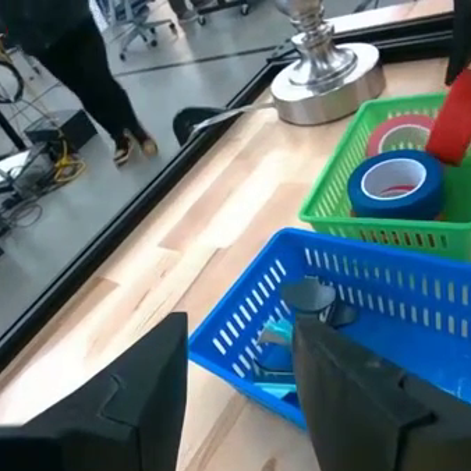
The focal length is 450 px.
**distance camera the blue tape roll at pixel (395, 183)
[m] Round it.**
0.33

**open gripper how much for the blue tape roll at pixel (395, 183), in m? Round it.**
0.06

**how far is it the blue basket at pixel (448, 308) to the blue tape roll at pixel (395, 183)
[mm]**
110

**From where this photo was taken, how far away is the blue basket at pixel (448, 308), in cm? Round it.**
26

